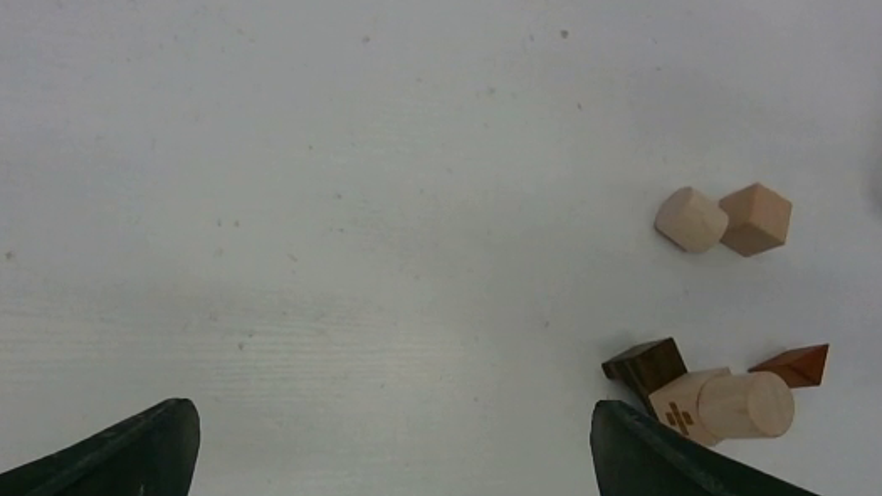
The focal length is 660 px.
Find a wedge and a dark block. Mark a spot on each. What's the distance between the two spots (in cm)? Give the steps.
Wedge: pixel (795, 365), depth ≈ 38.2 cm
Dark block: pixel (645, 365), depth ≈ 34.2 cm
Gap across the image ≈ 10.2 cm
Depth gap = 38.2 - 34.2 = 4.0 cm
Distance = sqrt(gap across the image^2 + depth gap^2) = sqrt(10.2^2 + 4.0^2) = 11.0 cm
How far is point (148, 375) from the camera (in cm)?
28.2
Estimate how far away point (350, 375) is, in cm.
31.3
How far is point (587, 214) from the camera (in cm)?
37.7
